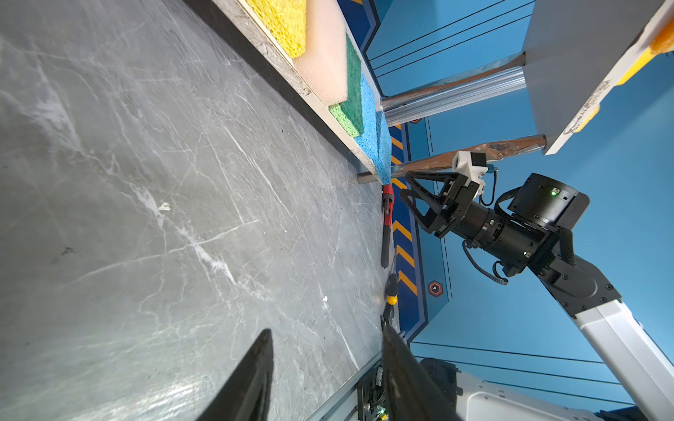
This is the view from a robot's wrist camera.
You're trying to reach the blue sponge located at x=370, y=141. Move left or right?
right
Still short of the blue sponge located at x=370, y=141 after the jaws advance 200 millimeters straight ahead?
yep
